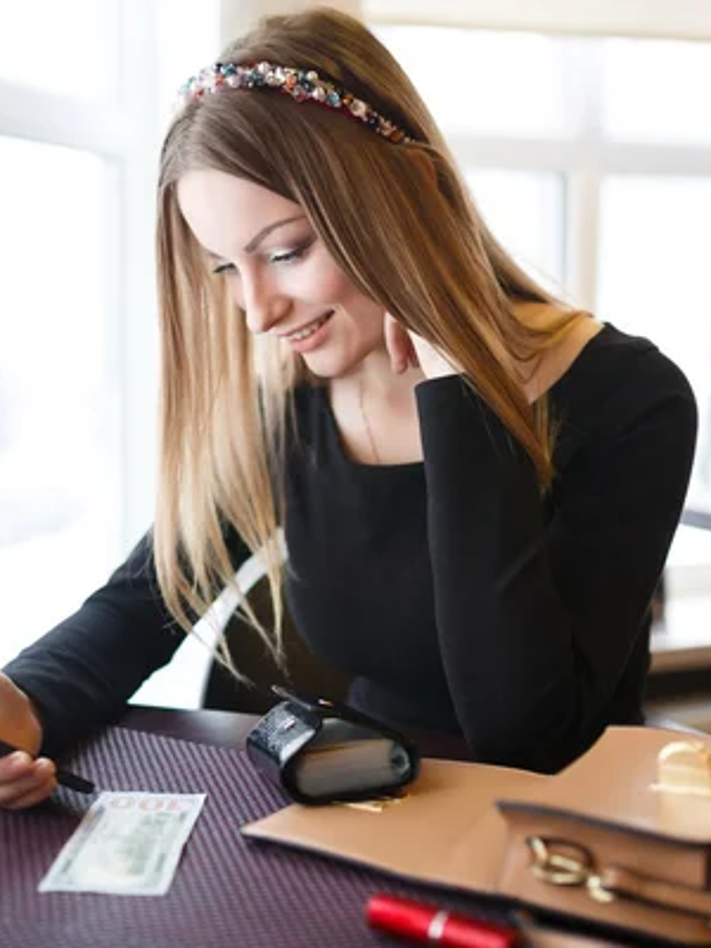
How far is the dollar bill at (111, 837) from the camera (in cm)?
77.6
